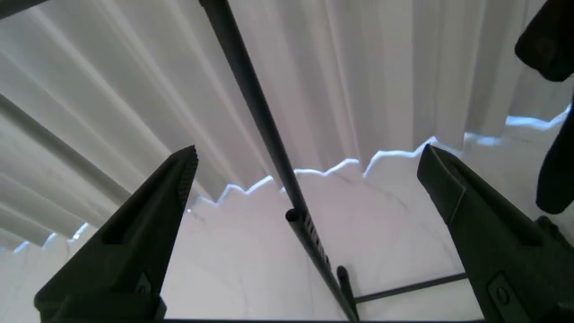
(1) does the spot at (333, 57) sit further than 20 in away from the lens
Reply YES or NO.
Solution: YES
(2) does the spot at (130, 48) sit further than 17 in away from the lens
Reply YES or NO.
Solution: YES
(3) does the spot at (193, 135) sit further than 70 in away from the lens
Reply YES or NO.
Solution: NO
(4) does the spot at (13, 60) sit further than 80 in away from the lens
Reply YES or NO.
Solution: NO
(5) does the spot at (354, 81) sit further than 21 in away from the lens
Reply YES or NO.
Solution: YES
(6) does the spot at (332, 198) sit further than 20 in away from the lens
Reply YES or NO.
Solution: YES
